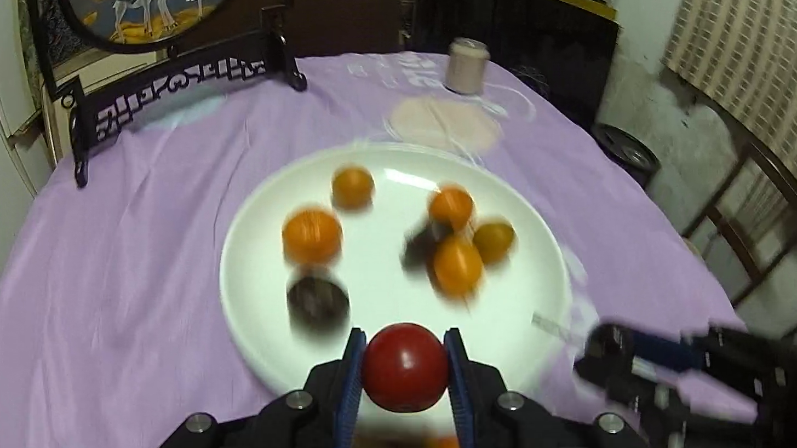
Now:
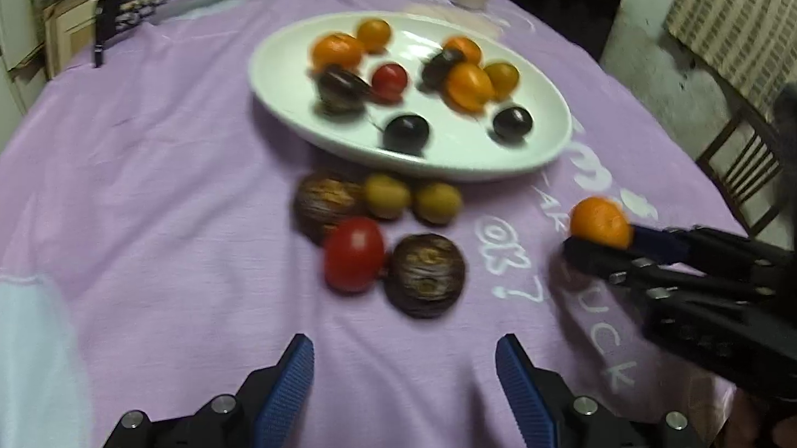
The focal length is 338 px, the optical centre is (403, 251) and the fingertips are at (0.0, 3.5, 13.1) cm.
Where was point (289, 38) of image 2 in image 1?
[262, 204]
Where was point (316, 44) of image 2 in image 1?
[288, 227]
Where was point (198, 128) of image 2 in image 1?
[182, 330]
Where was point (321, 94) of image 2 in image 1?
[295, 317]
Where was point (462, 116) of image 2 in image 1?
[451, 305]
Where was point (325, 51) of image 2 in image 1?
[297, 241]
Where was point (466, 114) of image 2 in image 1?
[455, 299]
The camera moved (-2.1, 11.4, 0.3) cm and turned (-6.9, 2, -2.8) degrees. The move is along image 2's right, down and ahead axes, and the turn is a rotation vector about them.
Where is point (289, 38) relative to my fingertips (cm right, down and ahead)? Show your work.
Same point in image 1: (262, 204)
Lens distortion: too large to triangulate
Depth by eye: about 24.1 cm
Right of the camera: about -10.0 cm
Down from the camera: about -18.7 cm
Offset = (right, down, depth) - fingertips = (-10.0, -18.7, 24.1) - (0.0, 3.5, 13.1) = (-10.0, -22.2, 11.0) cm
Between the fingers? no
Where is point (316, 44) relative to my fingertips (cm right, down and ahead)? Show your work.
Same point in image 1: (288, 227)
Lens distortion: too large to triangulate
Depth by eye: about 22.3 cm
Right of the camera: about -6.8 cm
Down from the camera: about -16.2 cm
Offset = (right, down, depth) - fingertips = (-6.8, -16.2, 22.3) - (0.0, 3.5, 13.1) = (-6.8, -19.7, 9.2) cm
Between the fingers? no
